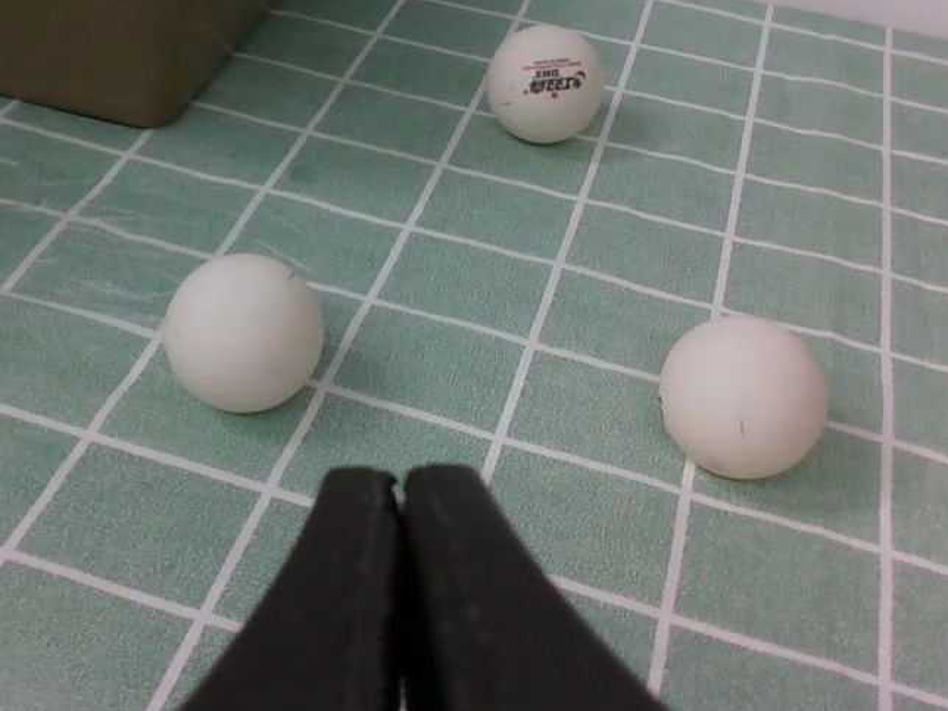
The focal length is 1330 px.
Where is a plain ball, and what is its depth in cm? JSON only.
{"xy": [742, 396], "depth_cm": 32.3}
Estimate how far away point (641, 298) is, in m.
0.400
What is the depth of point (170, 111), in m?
0.451
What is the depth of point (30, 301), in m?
0.374
